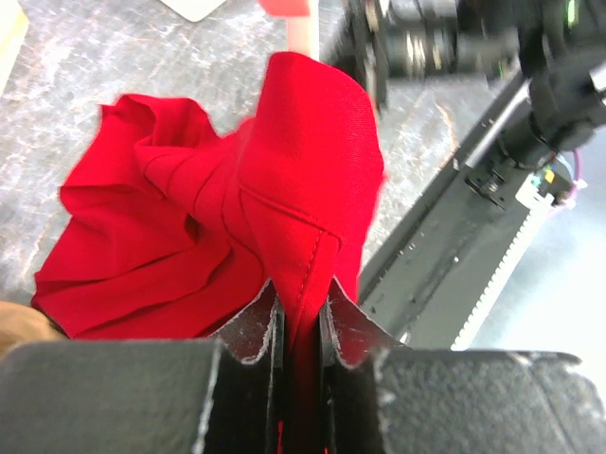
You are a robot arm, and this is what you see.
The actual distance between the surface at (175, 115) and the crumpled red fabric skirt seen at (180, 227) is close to 14.2 cm.
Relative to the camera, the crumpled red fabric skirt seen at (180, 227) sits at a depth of 37.3 cm.
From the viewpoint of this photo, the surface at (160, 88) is 46.6 cm away.
